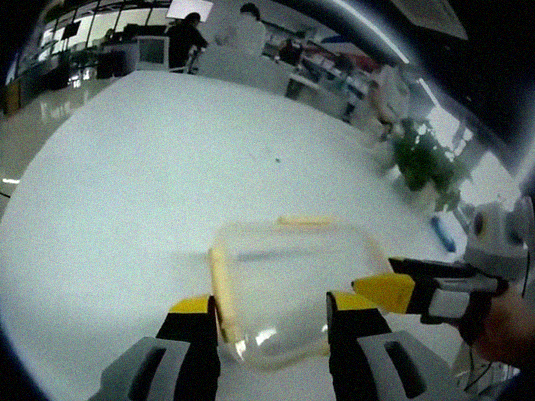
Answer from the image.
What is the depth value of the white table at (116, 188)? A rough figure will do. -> Estimated at 7 inches.
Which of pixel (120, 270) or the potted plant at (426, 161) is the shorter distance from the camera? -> Looks like pixel (120, 270).
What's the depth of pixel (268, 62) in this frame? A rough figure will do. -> I'd estimate 28 inches.
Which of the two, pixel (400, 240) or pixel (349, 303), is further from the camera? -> It's pixel (400, 240).
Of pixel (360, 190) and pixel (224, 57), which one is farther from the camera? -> Probably pixel (224, 57).
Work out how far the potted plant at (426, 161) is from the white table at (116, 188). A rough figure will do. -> Straight line: 30 inches.
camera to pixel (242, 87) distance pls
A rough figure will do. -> I'd say 28 inches.
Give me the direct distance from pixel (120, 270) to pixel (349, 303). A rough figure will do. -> Around 8 inches.
